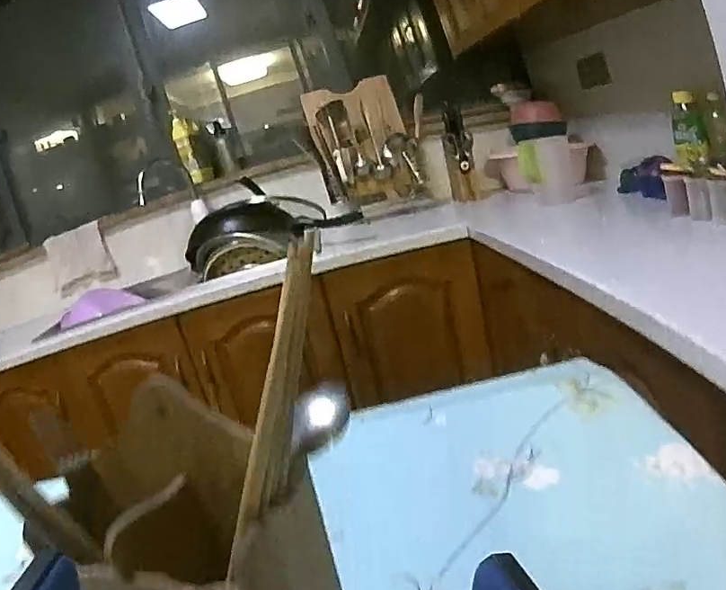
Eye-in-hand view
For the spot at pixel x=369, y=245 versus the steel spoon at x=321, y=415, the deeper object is the spot at pixel x=369, y=245.
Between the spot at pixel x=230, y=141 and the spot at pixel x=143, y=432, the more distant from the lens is the spot at pixel x=230, y=141.
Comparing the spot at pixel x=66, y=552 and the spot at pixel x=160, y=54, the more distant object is the spot at pixel x=160, y=54.
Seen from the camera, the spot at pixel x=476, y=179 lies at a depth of 1.64 metres.
